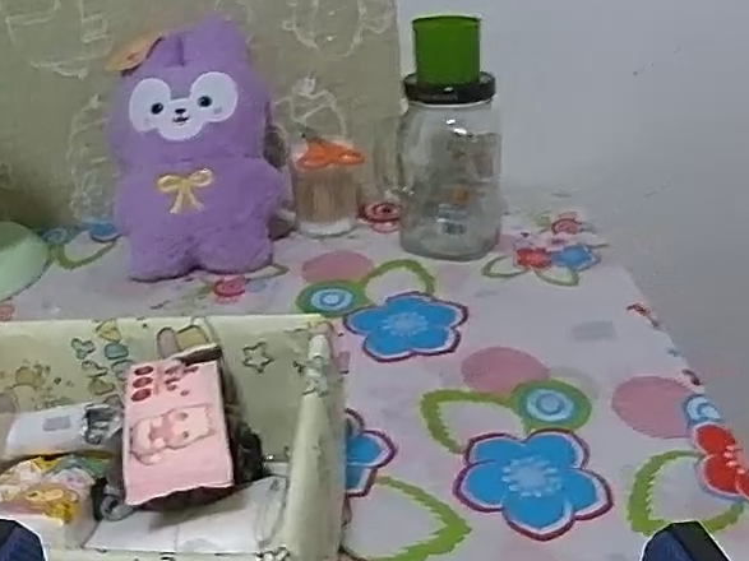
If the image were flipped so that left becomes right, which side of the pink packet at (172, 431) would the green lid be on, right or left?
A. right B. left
B
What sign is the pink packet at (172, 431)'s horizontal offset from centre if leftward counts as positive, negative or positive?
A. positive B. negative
A
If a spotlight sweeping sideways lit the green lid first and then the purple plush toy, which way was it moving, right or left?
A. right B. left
B
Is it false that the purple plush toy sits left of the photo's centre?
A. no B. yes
A
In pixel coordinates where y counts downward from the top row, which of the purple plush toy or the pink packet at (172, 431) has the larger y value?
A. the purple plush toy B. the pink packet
B
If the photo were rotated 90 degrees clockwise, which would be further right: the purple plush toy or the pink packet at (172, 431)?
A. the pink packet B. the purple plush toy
B
